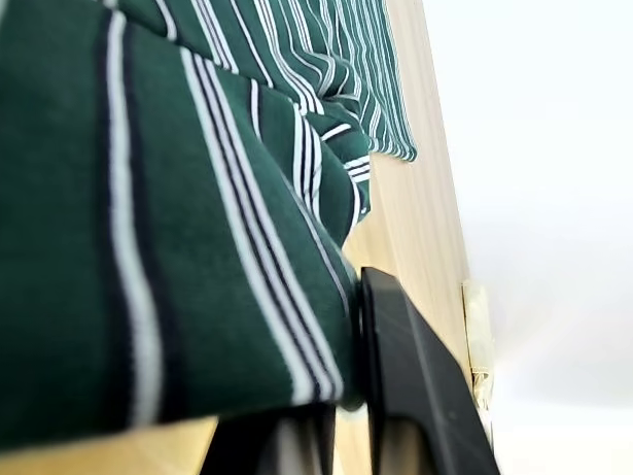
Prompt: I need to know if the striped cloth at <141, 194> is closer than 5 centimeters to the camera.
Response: no

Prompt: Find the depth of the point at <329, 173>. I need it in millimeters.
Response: 135 millimeters

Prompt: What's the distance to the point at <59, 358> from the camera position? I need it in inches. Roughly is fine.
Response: 2 inches

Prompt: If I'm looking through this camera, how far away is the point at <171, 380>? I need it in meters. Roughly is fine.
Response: 0.06 meters

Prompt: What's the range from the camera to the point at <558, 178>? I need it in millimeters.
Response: 559 millimeters

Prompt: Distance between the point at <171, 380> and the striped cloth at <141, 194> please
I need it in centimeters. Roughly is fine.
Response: 4 centimeters

